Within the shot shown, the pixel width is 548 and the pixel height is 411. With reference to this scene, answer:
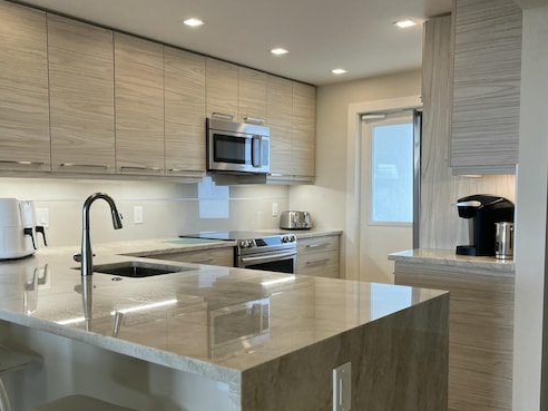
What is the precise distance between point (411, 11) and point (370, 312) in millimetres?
2274

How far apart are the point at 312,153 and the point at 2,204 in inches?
123

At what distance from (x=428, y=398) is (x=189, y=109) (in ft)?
9.24

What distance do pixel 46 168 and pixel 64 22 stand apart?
855 mm

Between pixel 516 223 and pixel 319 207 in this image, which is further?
pixel 319 207

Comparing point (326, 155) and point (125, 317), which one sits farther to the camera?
point (326, 155)

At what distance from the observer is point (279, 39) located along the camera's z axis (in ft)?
12.2

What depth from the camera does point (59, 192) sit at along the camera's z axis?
11.5 feet

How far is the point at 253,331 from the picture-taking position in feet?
4.05

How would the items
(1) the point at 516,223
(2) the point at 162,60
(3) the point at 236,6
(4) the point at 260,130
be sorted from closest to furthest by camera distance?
(1) the point at 516,223 → (3) the point at 236,6 → (2) the point at 162,60 → (4) the point at 260,130

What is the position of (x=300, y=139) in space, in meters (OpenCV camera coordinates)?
(0.24, -0.60, 5.06)

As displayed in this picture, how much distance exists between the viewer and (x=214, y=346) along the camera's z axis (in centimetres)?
110

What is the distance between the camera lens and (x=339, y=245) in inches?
200

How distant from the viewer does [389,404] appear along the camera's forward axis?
1462 millimetres

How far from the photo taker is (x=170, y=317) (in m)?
1.38

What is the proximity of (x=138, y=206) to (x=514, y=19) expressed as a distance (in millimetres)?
2660

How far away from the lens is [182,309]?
149 centimetres

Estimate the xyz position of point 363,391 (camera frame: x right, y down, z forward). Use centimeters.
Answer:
(22, 46, 134)

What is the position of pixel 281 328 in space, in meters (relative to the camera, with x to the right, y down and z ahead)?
(0.02, 0.28, 1.27)

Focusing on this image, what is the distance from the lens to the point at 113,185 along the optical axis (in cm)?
383

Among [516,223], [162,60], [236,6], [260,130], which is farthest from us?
[260,130]

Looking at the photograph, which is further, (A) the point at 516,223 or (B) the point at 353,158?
(B) the point at 353,158

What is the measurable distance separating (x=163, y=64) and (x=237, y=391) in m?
3.17
